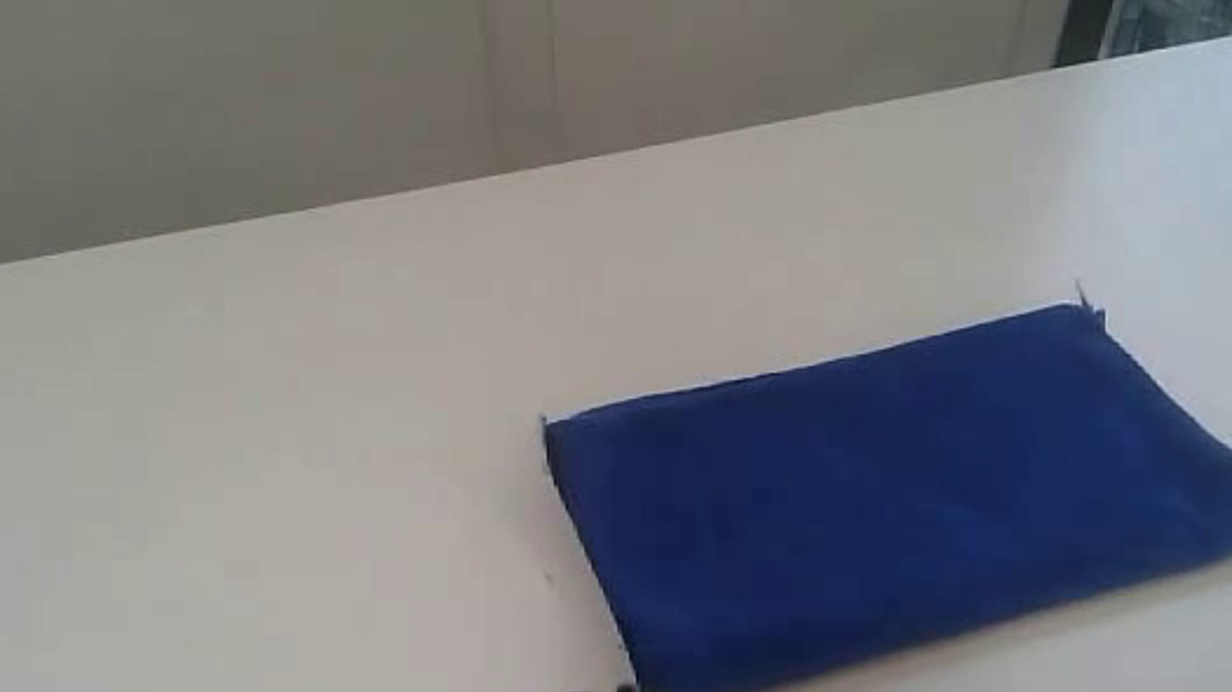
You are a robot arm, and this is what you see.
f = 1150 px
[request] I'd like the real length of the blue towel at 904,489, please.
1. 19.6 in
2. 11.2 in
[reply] 2
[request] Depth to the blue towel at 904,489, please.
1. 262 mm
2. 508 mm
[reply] 2
